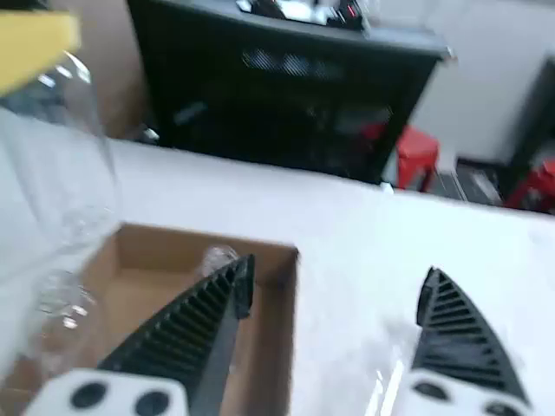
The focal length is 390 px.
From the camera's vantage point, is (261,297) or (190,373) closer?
(190,373)

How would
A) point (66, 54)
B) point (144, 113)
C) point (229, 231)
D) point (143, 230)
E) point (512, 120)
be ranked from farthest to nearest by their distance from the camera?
1. point (512, 120)
2. point (144, 113)
3. point (229, 231)
4. point (143, 230)
5. point (66, 54)

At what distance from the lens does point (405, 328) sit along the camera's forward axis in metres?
0.369

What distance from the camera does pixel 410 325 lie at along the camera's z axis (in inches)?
14.68

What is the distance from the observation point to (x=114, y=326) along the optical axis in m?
0.318

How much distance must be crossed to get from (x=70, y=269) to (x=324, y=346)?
242 mm

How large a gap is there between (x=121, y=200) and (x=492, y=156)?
2.530 metres

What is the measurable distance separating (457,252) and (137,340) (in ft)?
1.513

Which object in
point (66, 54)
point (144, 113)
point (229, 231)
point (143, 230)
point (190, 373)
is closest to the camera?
point (190, 373)

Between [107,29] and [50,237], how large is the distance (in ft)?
3.819

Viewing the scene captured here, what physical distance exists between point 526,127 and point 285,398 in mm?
2591

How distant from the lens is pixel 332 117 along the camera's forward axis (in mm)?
637

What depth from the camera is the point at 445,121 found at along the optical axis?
2359 millimetres

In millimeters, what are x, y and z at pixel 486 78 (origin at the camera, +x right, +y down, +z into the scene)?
(1117, -722, 2183)

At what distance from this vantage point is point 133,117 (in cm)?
162.1

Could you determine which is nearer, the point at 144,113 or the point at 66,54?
the point at 66,54

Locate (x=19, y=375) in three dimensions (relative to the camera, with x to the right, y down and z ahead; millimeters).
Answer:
(-187, 118, 273)

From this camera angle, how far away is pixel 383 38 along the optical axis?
1.634 feet

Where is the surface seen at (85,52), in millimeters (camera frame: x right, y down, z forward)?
(-633, -494, 1243)

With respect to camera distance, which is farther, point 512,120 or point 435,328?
point 512,120

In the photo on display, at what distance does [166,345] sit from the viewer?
3.54 inches

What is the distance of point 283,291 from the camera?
1.202ft

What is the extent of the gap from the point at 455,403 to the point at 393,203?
49.7 cm
